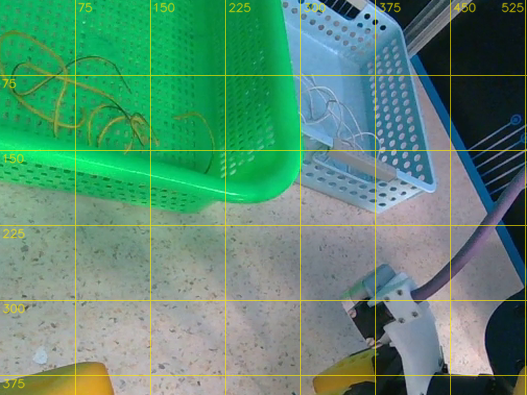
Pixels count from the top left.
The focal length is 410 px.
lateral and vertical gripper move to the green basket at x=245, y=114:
Left by 0.059 m, up by 0.008 m.
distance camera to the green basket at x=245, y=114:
0.355 m.
